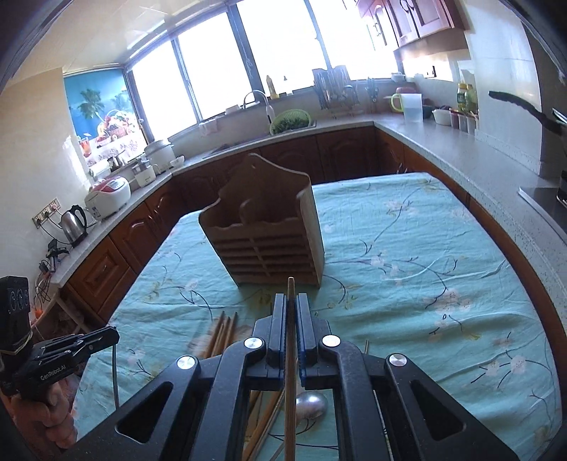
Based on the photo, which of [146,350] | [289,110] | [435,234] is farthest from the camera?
[289,110]

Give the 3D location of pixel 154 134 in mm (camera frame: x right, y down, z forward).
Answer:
(-1446, -1176, 1820)

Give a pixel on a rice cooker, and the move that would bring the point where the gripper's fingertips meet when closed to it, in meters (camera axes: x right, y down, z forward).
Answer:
(110,195), offset (-1.026, -0.310, 0.798)

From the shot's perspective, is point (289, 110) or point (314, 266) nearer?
point (314, 266)

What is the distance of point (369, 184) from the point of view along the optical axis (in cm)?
49.5

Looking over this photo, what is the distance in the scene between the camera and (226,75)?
4.859ft

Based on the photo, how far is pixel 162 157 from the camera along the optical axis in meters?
1.516

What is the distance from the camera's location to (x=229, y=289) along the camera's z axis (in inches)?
13.76

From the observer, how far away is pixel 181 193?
147.3 cm

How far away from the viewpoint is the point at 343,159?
1233mm

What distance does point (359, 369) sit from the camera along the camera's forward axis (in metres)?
0.057

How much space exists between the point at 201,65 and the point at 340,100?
4.392 feet

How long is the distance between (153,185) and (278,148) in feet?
2.891

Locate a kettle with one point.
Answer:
(74, 223)

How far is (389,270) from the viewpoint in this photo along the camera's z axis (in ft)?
0.943

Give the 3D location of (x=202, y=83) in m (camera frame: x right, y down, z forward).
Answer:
(-0.804, -1.491, 1.527)

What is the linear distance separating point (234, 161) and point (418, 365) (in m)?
1.391

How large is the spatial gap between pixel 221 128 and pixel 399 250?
183.4cm

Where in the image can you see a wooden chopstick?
[290,372]

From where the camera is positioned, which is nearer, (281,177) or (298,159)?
(281,177)
